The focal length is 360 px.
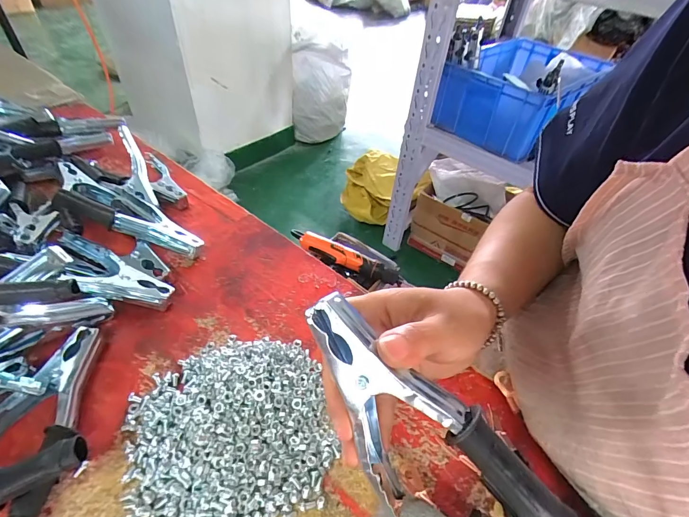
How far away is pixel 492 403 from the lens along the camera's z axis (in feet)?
1.042

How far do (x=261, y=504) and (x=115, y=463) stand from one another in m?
0.115

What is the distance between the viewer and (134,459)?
26.4 cm

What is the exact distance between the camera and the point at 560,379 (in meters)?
0.263

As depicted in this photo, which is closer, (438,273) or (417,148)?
(417,148)

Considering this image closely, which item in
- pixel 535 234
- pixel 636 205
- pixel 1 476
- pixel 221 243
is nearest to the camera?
pixel 636 205

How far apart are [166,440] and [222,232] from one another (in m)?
0.253

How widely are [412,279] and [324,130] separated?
1.341 metres

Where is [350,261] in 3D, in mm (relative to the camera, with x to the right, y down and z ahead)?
(14, 7, 779)

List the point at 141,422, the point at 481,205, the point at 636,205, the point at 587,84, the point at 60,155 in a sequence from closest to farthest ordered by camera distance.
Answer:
the point at 636,205, the point at 141,422, the point at 60,155, the point at 587,84, the point at 481,205

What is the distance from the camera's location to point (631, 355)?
7.59 inches

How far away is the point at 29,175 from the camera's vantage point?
494mm

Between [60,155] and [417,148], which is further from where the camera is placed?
[417,148]

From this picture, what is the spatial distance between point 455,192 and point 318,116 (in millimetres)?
1150

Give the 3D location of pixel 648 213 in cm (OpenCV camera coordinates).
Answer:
(16.3, -2.4, 19.3)

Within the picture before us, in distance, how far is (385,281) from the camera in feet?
2.539

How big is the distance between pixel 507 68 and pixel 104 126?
136.7 cm

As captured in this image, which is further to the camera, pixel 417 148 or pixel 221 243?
pixel 417 148

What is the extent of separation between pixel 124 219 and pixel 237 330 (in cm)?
17.6

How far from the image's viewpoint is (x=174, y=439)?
268 millimetres

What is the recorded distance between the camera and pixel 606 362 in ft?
0.692

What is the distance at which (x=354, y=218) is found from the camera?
1773 millimetres

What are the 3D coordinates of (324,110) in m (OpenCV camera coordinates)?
(-0.127, -0.931, 2.269)
